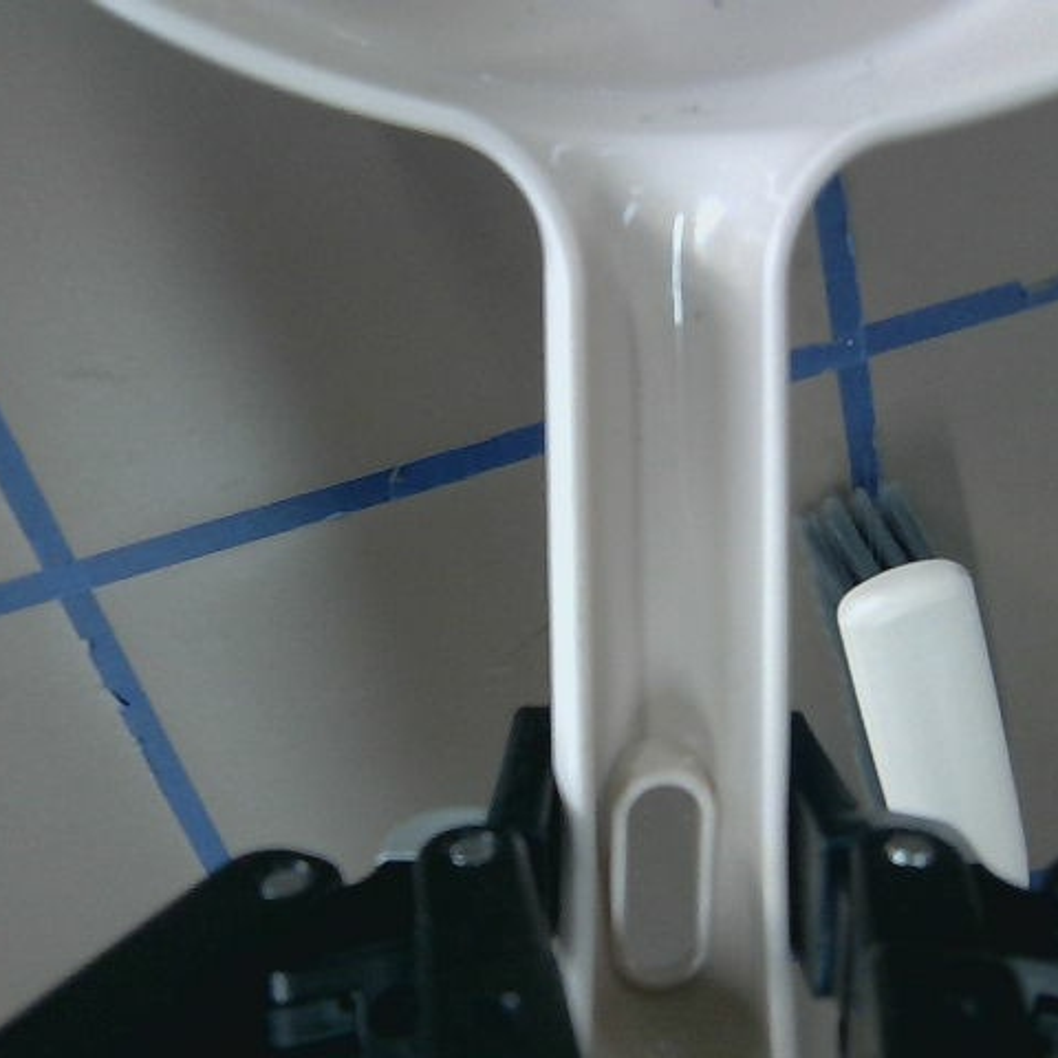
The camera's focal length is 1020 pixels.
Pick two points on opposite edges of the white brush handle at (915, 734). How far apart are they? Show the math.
Physical span ≈ 4.1 cm
Endpoints: (868, 744), (1000, 717)
Span in the image = √((1000 − 868)² + (744 − 717)²) = 135 px
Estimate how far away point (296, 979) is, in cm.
10.0
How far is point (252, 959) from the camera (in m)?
0.095
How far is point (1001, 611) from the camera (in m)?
0.339
